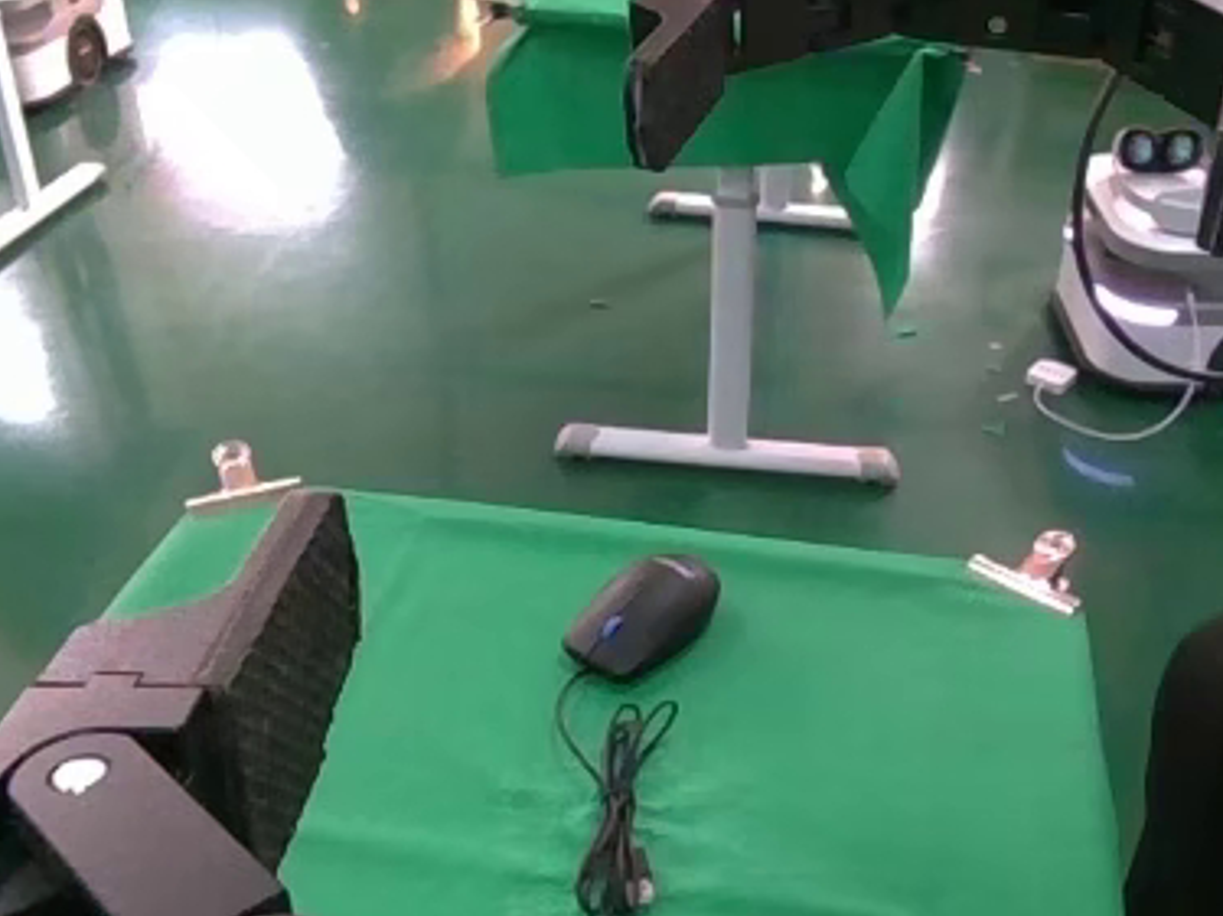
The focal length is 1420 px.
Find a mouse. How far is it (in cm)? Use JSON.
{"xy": [640, 614], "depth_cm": 77.6}
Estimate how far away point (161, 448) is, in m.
1.955
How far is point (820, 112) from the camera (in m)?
1.480
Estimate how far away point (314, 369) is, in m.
2.144
